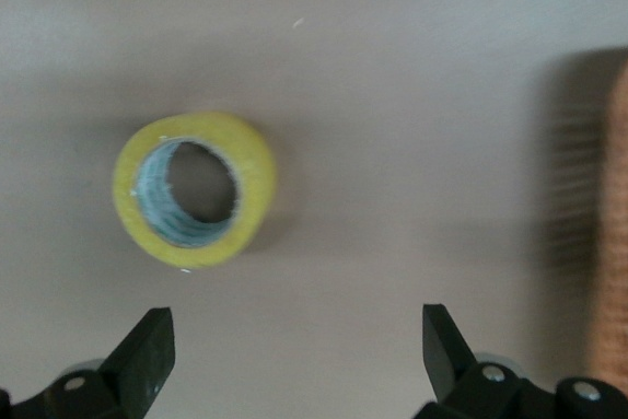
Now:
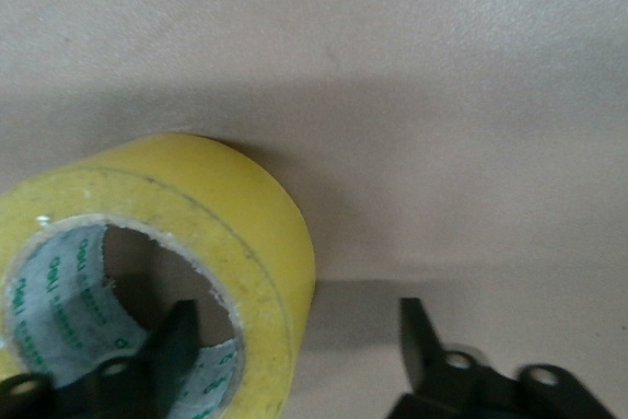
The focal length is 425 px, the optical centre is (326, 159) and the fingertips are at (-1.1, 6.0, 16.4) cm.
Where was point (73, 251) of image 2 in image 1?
[162, 161]
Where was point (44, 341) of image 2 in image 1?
[145, 199]
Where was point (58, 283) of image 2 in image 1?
[152, 176]
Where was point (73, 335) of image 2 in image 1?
[155, 202]
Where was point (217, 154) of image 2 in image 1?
[238, 120]
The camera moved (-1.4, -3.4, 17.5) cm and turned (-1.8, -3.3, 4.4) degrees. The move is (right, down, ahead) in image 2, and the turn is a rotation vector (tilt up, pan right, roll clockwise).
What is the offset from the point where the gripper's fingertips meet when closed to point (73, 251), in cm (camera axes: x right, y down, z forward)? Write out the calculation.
In image 1: (162, 161)
Lens distortion: small
With the camera's turn undone = (162, 161) rotated by (1.8, 3.3, -4.4) degrees = (190, 159)
Parallax in x = 190 - 73 = 117 px
Pixels from centre = 190 - 326 = -136 px
Depth = (focal length * move right - pixels from centre * move ahead) / parallax = (425 * (-1.4) - (-136) * 17.5) / 117 = (-595 - (-2380)) / 117 = 1785 / 117 = 15.3 cm
Right of the camera: about -9.3 cm
Down from the camera: about 3.3 cm
Offset = (right, down, depth) - fingertips = (-9.3, 3.3, 15.3) - (-1.1, 6.0, 16.4) = (-8.2, -2.7, -1.1) cm
Between the fingers? no
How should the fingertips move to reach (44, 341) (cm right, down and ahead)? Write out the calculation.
In image 1: (145, 199)
Lens distortion: small
With the camera's turn undone = (145, 199) rotated by (1.8, 3.3, -4.4) degrees = (177, 197)
Parallax in y = 197 - 341 = -144 px
Pixels from centre = 197 - 159 = 38 px
Depth = (focal length * move down - pixels from centre * move ahead) / parallax = (425 * (-3.4) - 38 * 17.5) / (-144) = (-1445 - 665) / (-144) = -2110 / (-144) = 14.7 cm
Right of the camera: about -9.9 cm
Down from the camera: about 6.4 cm
Offset = (right, down, depth) - fingertips = (-9.9, 6.4, 14.7) - (-1.1, 6.0, 16.4) = (-8.8, 0.4, -1.7) cm
Between the fingers? no
